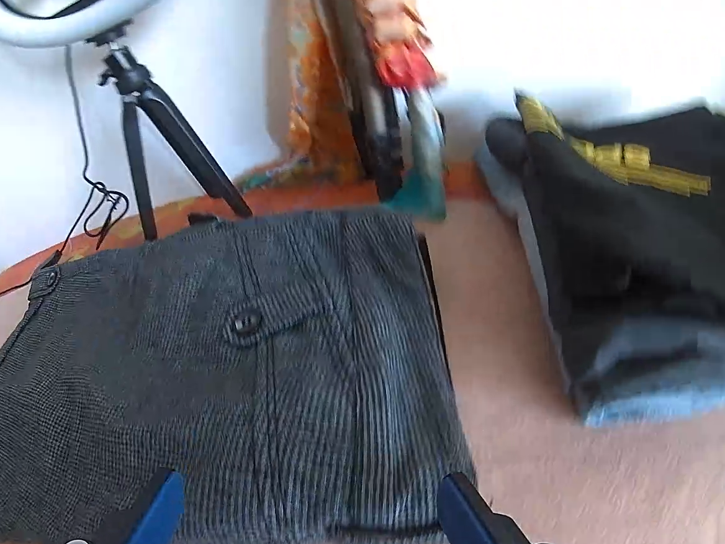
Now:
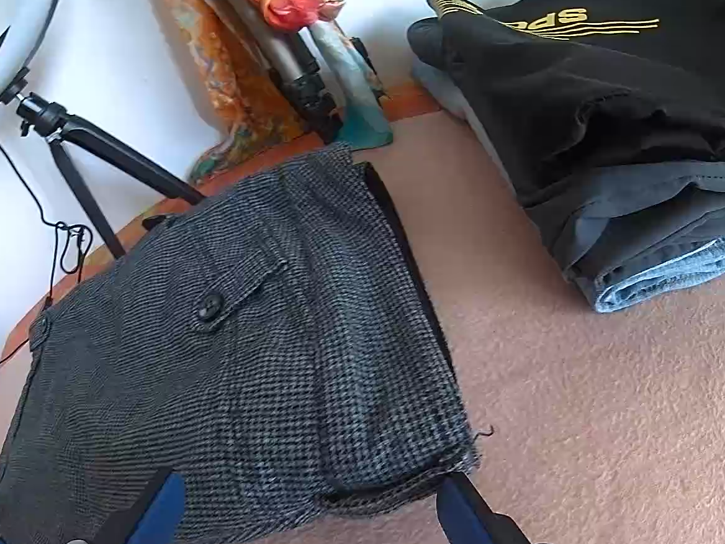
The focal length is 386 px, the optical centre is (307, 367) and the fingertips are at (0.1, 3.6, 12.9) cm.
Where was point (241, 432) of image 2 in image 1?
[277, 453]
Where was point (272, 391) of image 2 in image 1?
[312, 424]
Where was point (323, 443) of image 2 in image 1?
[355, 483]
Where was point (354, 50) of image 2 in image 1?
[438, 123]
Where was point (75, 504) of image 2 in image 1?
[51, 471]
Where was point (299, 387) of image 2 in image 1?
[339, 428]
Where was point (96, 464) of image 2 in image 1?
[88, 438]
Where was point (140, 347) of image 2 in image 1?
[160, 337]
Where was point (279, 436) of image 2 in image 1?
[314, 467]
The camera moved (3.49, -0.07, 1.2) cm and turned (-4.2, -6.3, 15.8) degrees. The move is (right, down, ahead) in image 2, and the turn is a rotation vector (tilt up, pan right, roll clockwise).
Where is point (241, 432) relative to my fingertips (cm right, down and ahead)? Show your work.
In image 1: (277, 453)
Lens distortion: small
Without the rotation = (277, 453) rotated by (4.2, 6.3, -15.8) degrees = (339, 423)
Shift in x = 339 - 241 = 98 px
Pixels from centre = 339 - 307 = 32 px
Depth = (focal length × move right - pixels from centre × move ahead) / shift = (386 × 3.49 - 32 × 1.2) / 98 = (1347.14 - 38.4) / 98 = 1308.74 / 98 = 13.4 cm
Right of the camera = (x - centre x) × depth / focal length = (241 - 307) × 13.4 / 386 = -2.3 cm
Down from the camera = (y - centre y) × depth / focal length = (432 - 367) × 13.4 / 386 = 2.3 cm
From the fingertips = (right, down, depth) - fingertips = (-2.3, 2.3, 13.4) - (0.1, 3.6, 12.9) = (-2.4, -1.3, 0.5) cm
Would closing now pinch that exact spot? maybe
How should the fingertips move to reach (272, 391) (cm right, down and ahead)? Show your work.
In image 1: (312, 424)
Lens distortion: small
Without the rotation = (312, 424) rotated by (4.2, 6.3, -15.8) degrees = (366, 387)
Shift in x = 366 - 272 = 94 px
Pixels from centre = 366 - 307 = 59 px
Depth = (focal length × move right - pixels from centre × move ahead) / shift = (386 × 3.49 - 59 × 1.2) / 94 = (1347.14 - 70.8) / 94 = 1276.34 / 94 = 13.6 cm
Right of the camera = (x - centre x) × depth / focal length = (272 - 307) × 13.6 / 386 = -1.2 cm
Down from the camera = (y - centre y) × depth / focal length = (391 - 367) × 13.6 / 386 = 0.8 cm
From the fingertips = (right, down, depth) - fingertips = (-1.2, 0.8, 13.6) - (0.1, 3.6, 12.9) = (-1.3, -2.8, 0.7) cm
Would closing now pinch that exact spot? no
